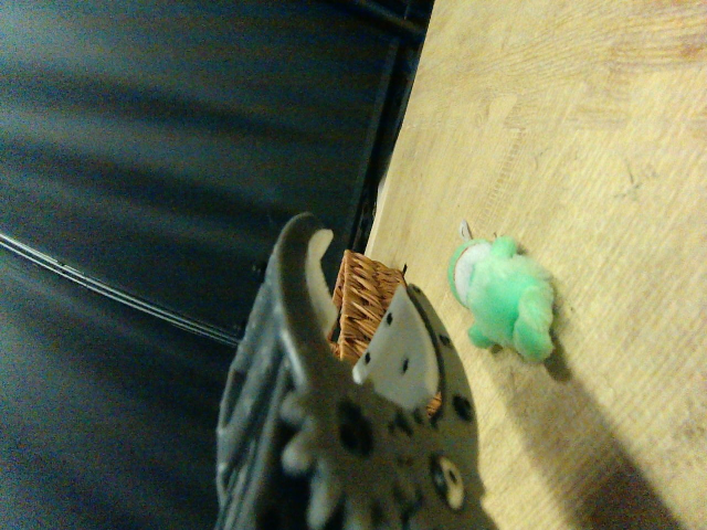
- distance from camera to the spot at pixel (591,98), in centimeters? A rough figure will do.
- 14 cm
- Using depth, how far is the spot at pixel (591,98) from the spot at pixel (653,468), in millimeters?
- 147 mm
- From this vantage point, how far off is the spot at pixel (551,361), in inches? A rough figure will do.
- 5 in
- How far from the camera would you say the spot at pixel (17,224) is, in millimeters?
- 701 mm
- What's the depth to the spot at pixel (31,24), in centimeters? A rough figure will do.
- 64 cm
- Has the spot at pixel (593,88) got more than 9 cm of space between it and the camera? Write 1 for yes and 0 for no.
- 1
